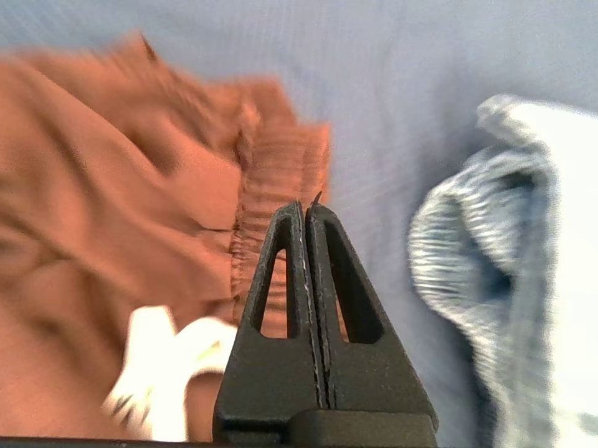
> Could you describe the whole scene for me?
A black two-jawed gripper points forward over a blue-grey surface. On the left is a crumpled rust-brown cloth with something white on it near the bottom, and on the right is a folded, pale fabric item. Much of the picture looks blurry.
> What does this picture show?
It shows a black gripper reaching over a blue-grey surface with a rust-coloured cloth on one side and a pale folded fabric on the other.
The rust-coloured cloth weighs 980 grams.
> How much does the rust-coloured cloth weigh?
980 grams
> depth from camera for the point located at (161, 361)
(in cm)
13.8 centimetres
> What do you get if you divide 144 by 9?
Dividing 144 by 9 gives 16.
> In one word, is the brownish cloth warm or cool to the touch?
Unknown
